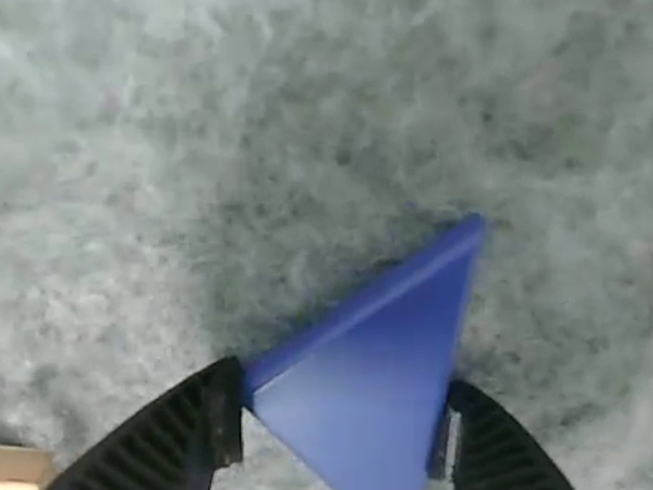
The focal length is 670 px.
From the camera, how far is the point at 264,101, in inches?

Approximately 3.7in.

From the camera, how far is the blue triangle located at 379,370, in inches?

Approximately 4.2in.

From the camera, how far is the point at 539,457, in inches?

Approximately 3.9in.

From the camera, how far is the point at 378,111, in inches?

Approximately 3.8in.

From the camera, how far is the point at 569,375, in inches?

Approximately 4.5in.

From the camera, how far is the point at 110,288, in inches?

Approximately 4.2in.

